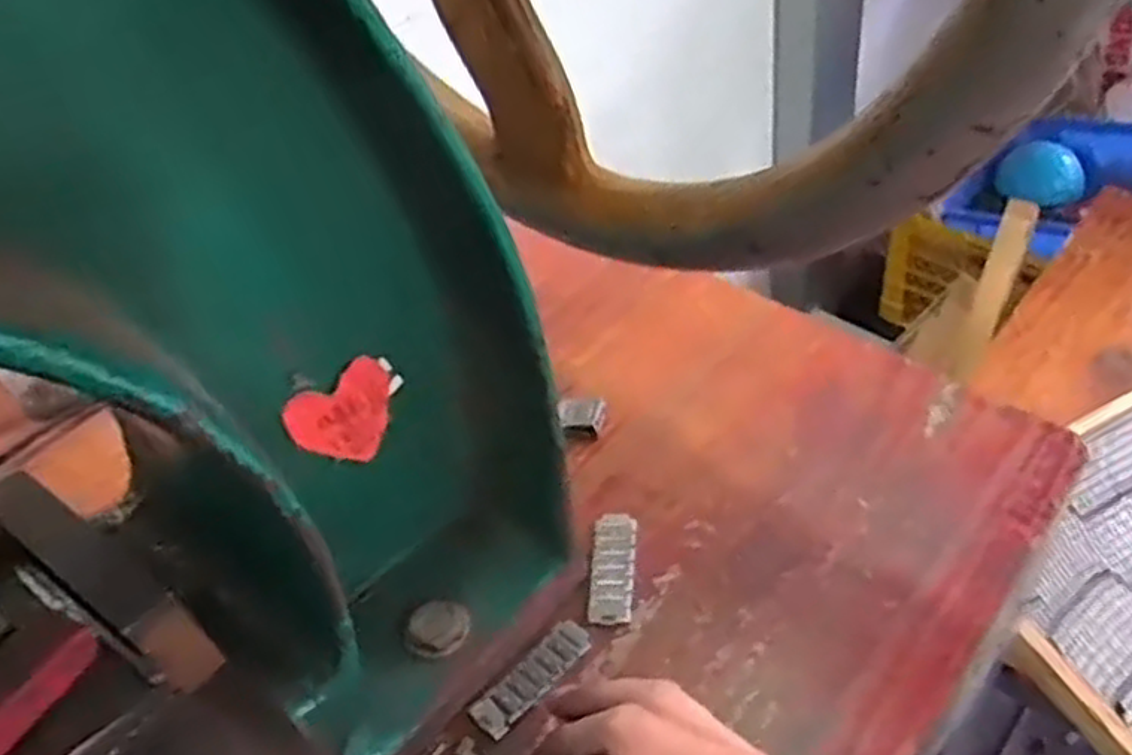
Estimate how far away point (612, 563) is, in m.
0.411
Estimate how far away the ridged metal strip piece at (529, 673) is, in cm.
38.2
